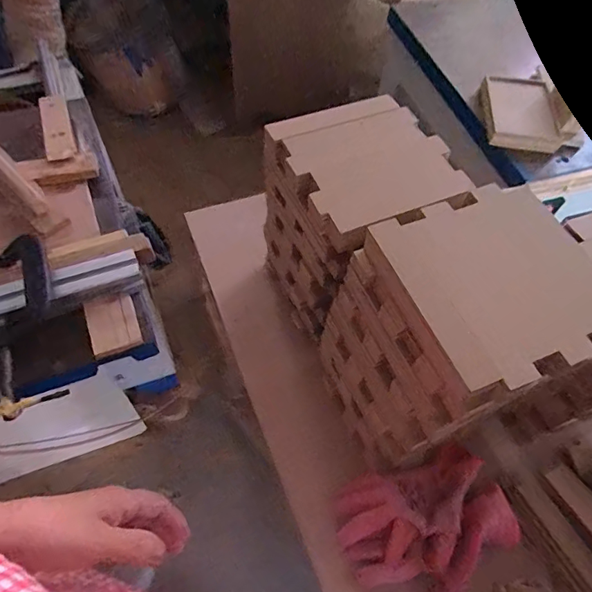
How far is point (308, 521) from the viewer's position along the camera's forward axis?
53.8cm

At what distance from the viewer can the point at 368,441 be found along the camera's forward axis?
0.53 m

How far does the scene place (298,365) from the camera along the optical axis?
25.45 inches

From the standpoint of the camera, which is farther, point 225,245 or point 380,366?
point 225,245

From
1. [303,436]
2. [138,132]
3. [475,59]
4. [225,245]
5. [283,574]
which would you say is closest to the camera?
[303,436]

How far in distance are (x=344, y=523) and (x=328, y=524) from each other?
0.02 m

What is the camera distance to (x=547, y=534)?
0.55m

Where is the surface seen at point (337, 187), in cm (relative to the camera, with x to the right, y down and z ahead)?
(4.1, -10.9, 45.9)

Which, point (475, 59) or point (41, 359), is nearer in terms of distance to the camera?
point (41, 359)

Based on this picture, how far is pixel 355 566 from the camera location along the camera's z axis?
1.624ft

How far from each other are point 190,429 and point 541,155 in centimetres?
101.7

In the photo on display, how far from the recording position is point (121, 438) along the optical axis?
3.936 ft

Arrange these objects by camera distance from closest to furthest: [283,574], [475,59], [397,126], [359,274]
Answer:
[359,274] → [397,126] → [475,59] → [283,574]

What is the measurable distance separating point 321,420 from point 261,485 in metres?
0.59

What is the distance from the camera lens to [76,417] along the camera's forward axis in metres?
1.08

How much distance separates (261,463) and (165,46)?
1.52 meters

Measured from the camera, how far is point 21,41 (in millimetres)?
1044

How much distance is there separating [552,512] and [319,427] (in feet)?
0.95

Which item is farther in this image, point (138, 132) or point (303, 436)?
point (138, 132)

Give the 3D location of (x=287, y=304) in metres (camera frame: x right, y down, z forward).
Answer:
(-0.013, 0.013, 0.669)

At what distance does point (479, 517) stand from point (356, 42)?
0.99 m

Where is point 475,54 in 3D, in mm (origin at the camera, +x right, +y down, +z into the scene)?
(354, -477, 899)

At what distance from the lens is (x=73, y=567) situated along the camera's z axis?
31.4cm
